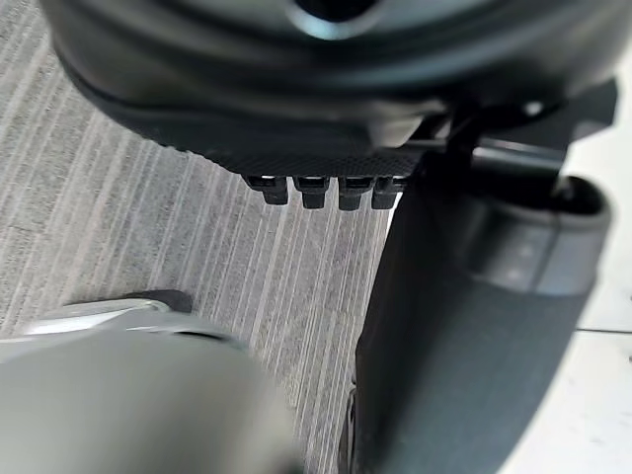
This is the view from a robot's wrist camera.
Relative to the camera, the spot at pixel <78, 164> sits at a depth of 48.3 centimeters.
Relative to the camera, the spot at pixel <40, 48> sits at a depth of 47.2 centimeters.
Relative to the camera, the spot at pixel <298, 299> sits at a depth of 64.3 centimeters.
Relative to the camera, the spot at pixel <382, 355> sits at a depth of 5.5 centimeters.
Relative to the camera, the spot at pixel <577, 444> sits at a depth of 31.9 centimeters.
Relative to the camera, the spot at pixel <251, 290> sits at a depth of 59.7 centimeters.
